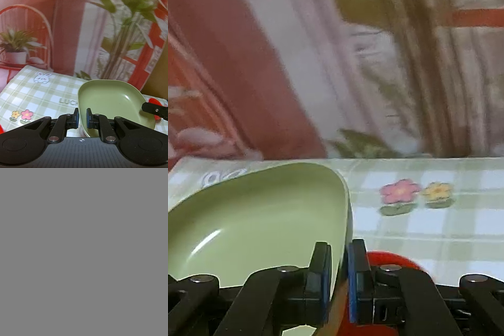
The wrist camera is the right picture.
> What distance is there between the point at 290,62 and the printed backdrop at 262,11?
Around 7.2 cm.
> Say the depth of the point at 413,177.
It's 43.0 cm away.
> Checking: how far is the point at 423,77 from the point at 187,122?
Best guess: 36.3 cm.
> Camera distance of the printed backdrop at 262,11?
40.5 cm from the camera.
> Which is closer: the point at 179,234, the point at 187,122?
The point at 179,234, it seems.
